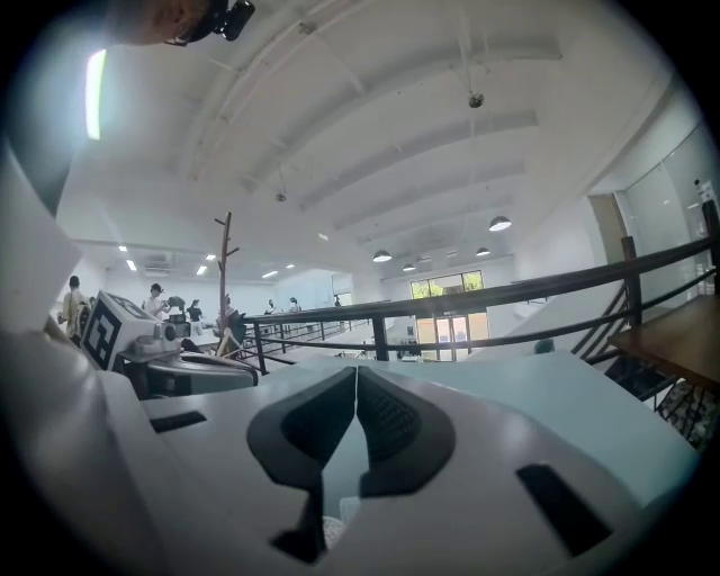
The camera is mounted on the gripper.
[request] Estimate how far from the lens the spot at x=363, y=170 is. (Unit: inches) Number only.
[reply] 126
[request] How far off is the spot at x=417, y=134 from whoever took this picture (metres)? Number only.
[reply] 2.42
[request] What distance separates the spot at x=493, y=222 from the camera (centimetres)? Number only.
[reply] 307
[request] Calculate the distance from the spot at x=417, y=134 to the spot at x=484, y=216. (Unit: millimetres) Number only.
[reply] 3442
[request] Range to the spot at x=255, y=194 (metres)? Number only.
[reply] 3.16
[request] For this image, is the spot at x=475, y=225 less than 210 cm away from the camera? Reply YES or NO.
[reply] NO
